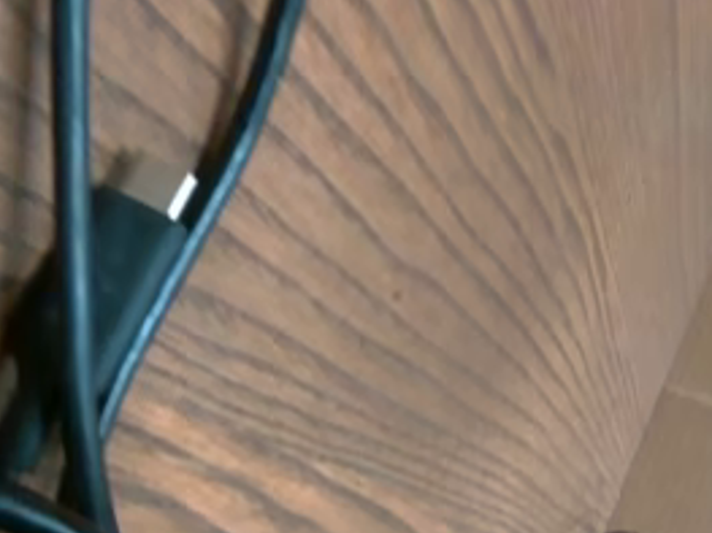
Operator: Between pixel 575,68 and pixel 280,426, which is nearer the lens?
Robot: pixel 280,426
Operator: Could you estimate how far pixel 36,407 is from the camera?
Robot: 4.1 inches
Operator: For this photo, is pixel 277,136 or pixel 648,339 closer to the camera?
Robot: pixel 277,136
Operator: Need to know the nearer one: pixel 291,174 or pixel 550,247.
Robot: pixel 291,174
Operator: Could you work out the distance between pixel 280,426 and pixel 575,68?
Robot: 5.9 inches
